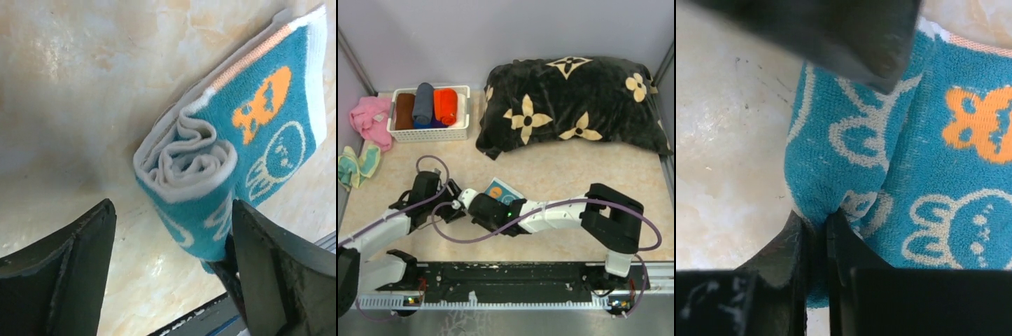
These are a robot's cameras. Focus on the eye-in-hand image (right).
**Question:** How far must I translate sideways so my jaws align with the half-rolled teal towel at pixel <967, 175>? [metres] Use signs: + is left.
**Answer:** -0.075

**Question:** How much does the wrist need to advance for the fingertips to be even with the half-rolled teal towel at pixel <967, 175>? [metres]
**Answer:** 0.018

